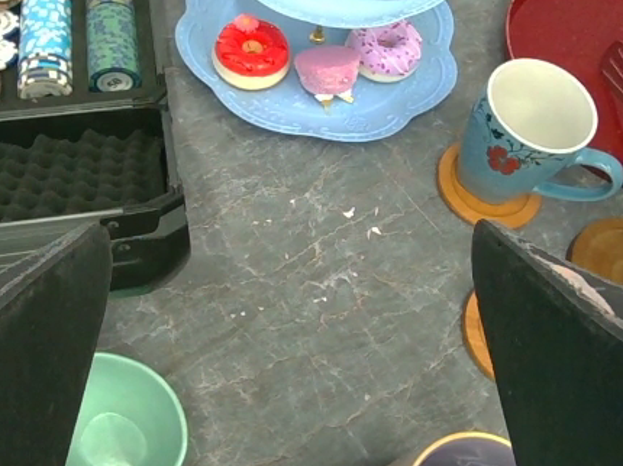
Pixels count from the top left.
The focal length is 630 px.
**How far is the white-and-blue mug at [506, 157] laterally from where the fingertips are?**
right 15.2 centimetres

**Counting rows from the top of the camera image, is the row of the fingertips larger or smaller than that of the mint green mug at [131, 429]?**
smaller

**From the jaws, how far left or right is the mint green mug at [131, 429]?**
left 10.1 centimetres

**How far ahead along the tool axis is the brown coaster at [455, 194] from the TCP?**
22.4 centimetres

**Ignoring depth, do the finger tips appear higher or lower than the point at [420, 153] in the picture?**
lower

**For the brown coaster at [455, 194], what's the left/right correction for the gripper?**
right 13.4 centimetres

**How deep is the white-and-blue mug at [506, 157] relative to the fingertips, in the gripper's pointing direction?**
20.1 centimetres

